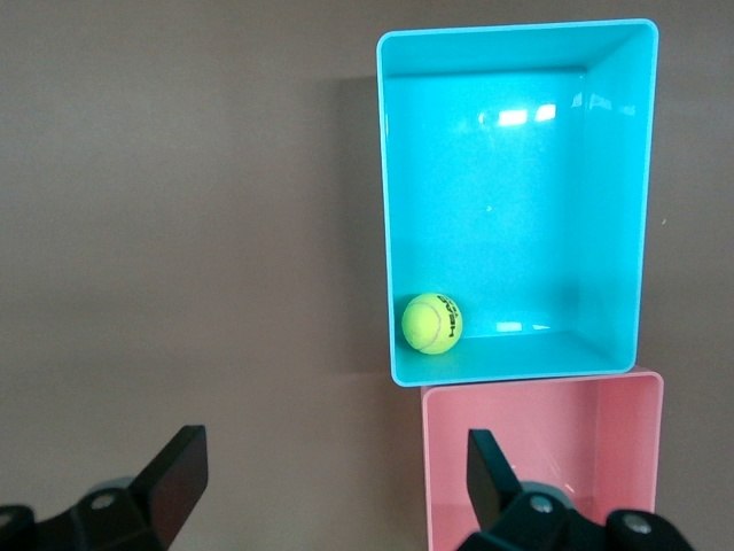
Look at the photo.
Suppose the yellow-green tennis ball located at (x=431, y=316) exactly fills one box and the blue bin located at (x=516, y=126) exactly fills another. Which box holds the yellow-green tennis ball located at (x=431, y=316), the smaller box or the bigger box?
=> the smaller box
If a hook dragged the pink bin located at (x=579, y=435) horizontally until it reached the nearer side edge of the picture, would it move right or left?
=> right
When grasped by the same hand, would the blue bin located at (x=516, y=126) stick out less far from the fingers than the yellow-green tennis ball located at (x=431, y=316)?
=> no
